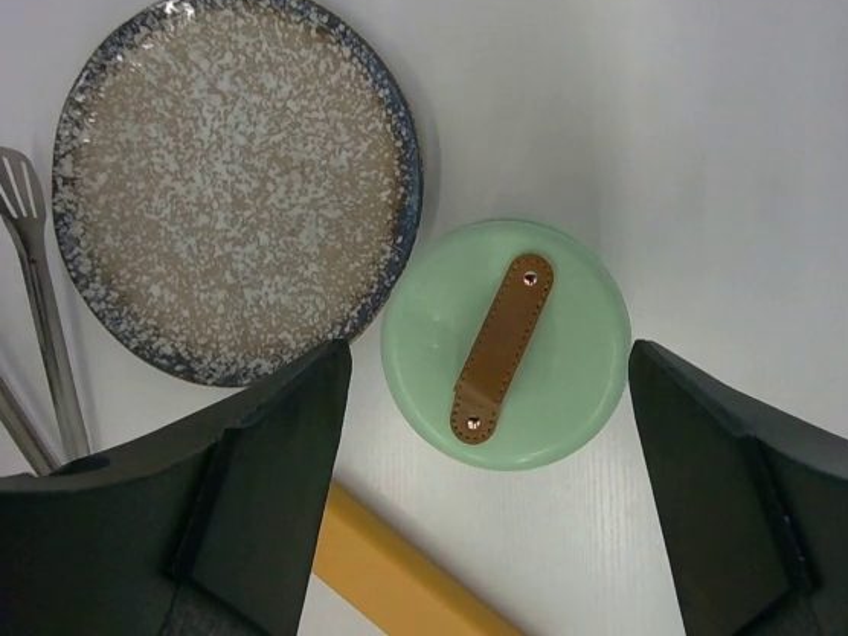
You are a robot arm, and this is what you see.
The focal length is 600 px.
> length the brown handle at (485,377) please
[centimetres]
8.1 cm or so.
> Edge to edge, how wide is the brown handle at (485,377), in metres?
About 0.018 m.
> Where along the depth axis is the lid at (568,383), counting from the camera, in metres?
Somewhere near 0.242 m.
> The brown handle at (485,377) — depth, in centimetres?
I'd estimate 22.8 cm.
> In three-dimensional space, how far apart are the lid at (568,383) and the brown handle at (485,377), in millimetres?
Estimated: 36 mm.
